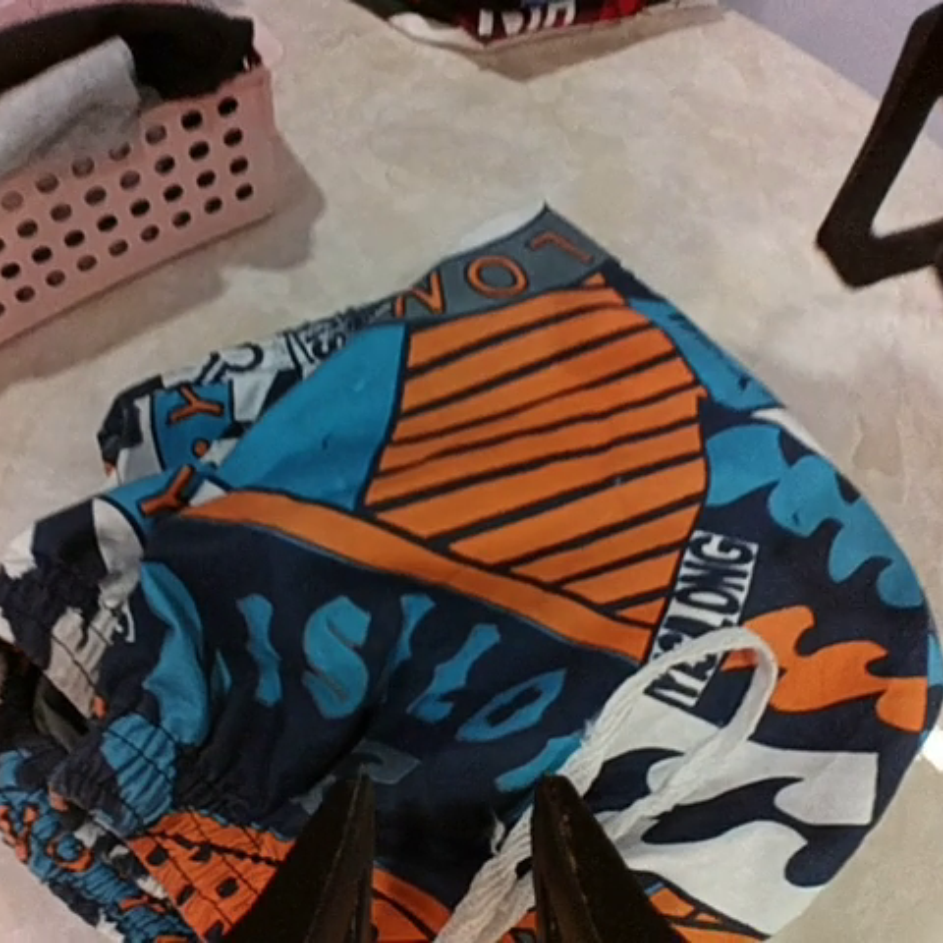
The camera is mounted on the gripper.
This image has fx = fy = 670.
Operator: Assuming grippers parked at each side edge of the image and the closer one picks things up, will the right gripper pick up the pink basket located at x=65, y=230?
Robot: no
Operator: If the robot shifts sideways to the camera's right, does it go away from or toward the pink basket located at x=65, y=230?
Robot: away from
